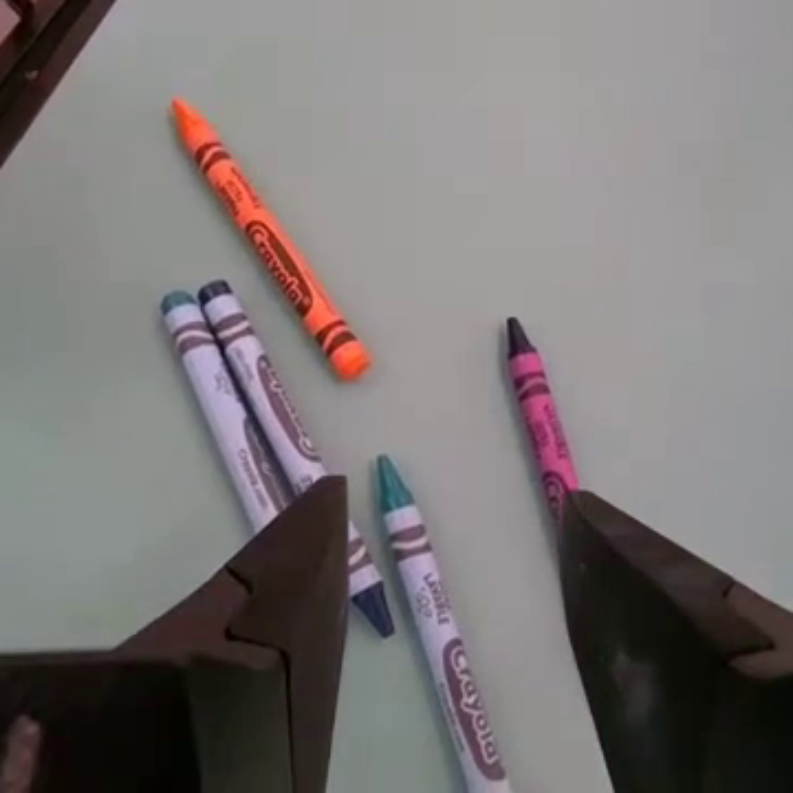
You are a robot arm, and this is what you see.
**Question:** How much do the fingers need to go left or right to get in line with the teal crayon at <428, 595> in millimeters? Format: JSON Use signs: + is right.
**Answer:** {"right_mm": -2}

**Question:** How far forward must the end effector still travel before its fingertips come level with the teal crayon at <428, 595> in millimeters? Format: JSON
**Answer:** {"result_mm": 37}

**Question:** How much up or down, in tool terms, separates the jaws' aim from the teal crayon at <428, 595> in millimeters? Format: JSON Count up as positive.
**Answer:** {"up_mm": -40}

